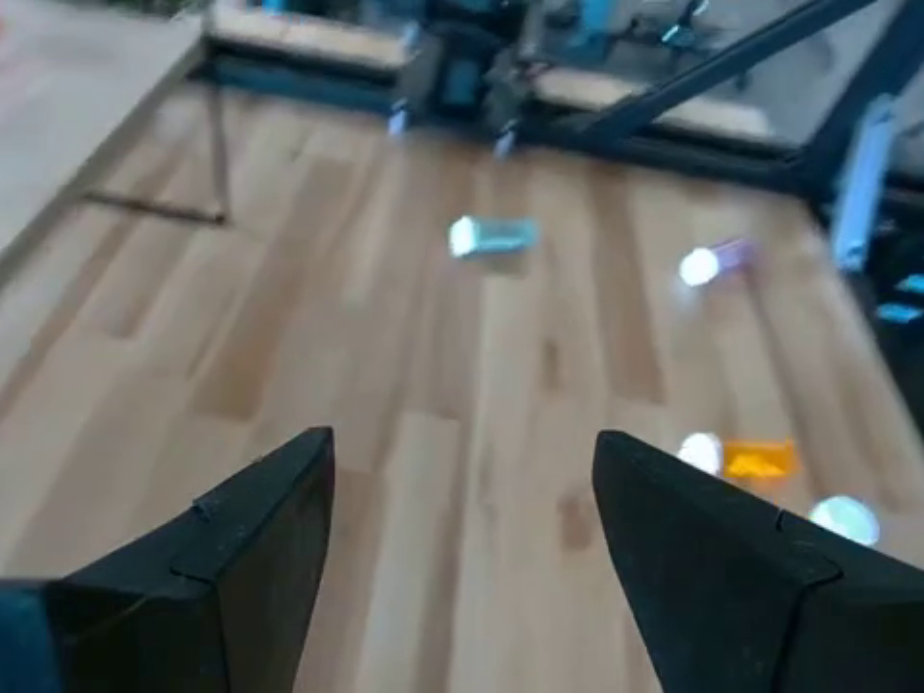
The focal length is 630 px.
What's the sideways direction that gets the gripper in line with the white cap at 842,513?
right

Would the fingertips undershoot the level of the white cap at 842,513 were the gripper moved 0.08m forward along its axis?
yes

